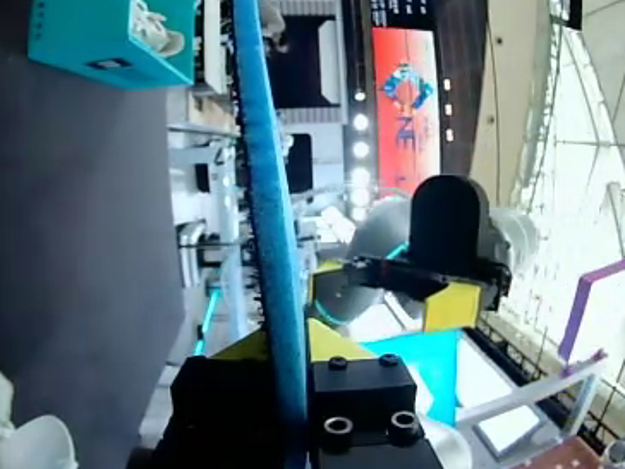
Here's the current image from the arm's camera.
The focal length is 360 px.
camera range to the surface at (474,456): 2.36 m
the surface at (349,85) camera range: 6.37 m
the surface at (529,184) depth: 5.30 m
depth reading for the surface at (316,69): 6.32 m
